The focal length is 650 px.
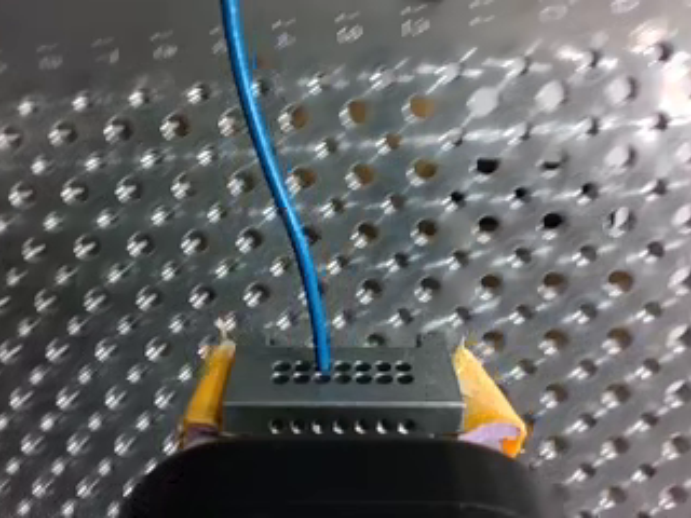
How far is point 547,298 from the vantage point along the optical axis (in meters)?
0.216

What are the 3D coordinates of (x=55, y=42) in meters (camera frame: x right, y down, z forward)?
(-0.095, -0.071, 0.214)

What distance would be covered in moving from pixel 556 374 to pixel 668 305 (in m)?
0.042

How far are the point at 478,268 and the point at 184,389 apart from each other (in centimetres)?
11.7

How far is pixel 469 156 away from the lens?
0.681 feet

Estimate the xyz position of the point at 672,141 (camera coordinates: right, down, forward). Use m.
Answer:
(0.098, -0.035, 0.200)

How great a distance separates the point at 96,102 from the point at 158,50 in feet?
0.093

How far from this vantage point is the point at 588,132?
0.202 meters

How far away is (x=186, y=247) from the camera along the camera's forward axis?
0.227 metres

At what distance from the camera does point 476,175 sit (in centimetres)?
20.9

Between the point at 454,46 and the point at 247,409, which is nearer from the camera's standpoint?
the point at 247,409

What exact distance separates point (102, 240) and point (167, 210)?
2.7 cm

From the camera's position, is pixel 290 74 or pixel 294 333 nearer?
pixel 290 74

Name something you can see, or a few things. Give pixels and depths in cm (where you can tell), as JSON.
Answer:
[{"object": "dark grey connector", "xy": [344, 400], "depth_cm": 10.9}, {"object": "blue cable", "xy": [277, 184]}]

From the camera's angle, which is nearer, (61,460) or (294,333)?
(294,333)

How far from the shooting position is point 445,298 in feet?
0.723

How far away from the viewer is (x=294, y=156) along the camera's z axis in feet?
0.703

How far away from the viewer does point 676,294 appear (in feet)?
0.692
